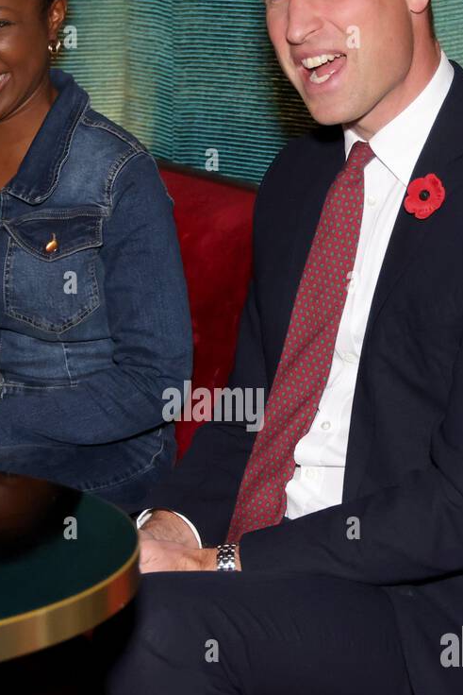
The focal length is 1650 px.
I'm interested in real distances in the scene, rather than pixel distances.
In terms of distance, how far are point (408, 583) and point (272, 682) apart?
0.81ft

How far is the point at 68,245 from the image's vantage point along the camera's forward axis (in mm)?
2836

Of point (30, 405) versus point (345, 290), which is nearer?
point (345, 290)

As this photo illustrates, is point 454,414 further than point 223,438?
No

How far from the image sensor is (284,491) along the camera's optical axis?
2.39m

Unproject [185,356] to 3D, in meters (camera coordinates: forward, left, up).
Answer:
(2.80, 0.08, -0.02)

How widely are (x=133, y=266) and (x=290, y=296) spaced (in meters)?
0.39

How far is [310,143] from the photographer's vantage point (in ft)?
8.62

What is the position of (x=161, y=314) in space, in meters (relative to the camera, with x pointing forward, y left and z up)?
(2.76, 0.12, 0.05)

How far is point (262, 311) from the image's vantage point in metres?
2.57

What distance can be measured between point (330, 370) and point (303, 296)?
13 cm

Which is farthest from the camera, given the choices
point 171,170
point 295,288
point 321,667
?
point 171,170

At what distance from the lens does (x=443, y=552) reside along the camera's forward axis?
6.90ft

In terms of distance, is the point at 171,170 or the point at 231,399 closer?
the point at 231,399

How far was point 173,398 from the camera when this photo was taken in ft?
9.22

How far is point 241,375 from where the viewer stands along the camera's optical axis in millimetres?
2630

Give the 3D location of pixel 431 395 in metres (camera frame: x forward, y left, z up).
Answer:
(2.21, -0.27, -0.06)

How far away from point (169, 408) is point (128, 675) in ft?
2.67

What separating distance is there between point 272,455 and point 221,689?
1.47 feet

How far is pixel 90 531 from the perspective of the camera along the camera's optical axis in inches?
72.3

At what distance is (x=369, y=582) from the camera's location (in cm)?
218

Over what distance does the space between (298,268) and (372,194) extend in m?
0.19

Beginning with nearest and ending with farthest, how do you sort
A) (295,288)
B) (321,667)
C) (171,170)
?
(321,667) → (295,288) → (171,170)
